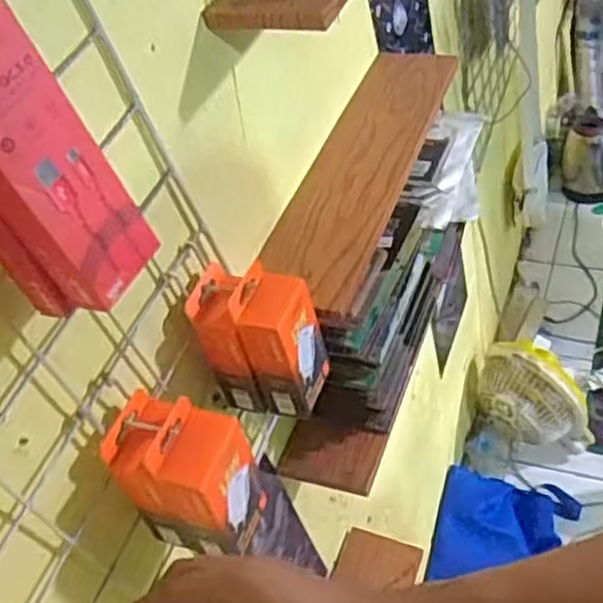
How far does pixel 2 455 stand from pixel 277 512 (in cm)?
40.8

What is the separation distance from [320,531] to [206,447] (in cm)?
49.8

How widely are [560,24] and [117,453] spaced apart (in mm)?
1988

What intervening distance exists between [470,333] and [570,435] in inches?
11.12

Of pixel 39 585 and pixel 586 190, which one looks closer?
pixel 39 585

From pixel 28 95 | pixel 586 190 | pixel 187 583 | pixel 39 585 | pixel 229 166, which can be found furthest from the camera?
pixel 586 190

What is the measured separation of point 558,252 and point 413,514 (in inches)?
34.74

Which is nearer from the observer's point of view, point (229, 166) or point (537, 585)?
point (537, 585)

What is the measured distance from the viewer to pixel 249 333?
55.5 centimetres

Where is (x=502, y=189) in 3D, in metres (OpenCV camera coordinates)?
(0.468, -0.259, 1.696)

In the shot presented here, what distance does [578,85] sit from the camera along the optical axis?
219.8 cm

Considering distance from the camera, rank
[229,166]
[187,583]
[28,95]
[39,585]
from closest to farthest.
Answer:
[28,95] → [187,583] → [39,585] → [229,166]

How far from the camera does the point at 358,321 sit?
66.8 centimetres

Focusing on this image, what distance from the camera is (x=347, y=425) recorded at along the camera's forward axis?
2.535ft

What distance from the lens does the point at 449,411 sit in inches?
58.94

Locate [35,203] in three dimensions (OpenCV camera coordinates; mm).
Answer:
(-121, -46, 353)

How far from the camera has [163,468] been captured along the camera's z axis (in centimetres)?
49.4

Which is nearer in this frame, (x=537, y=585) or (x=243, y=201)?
(x=537, y=585)

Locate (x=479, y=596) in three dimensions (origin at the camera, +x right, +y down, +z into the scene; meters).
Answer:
(0.088, 0.145, 0.373)

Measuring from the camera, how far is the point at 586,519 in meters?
1.451

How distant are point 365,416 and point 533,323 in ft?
3.714

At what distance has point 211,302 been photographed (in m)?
0.570

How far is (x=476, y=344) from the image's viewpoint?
156.3 centimetres
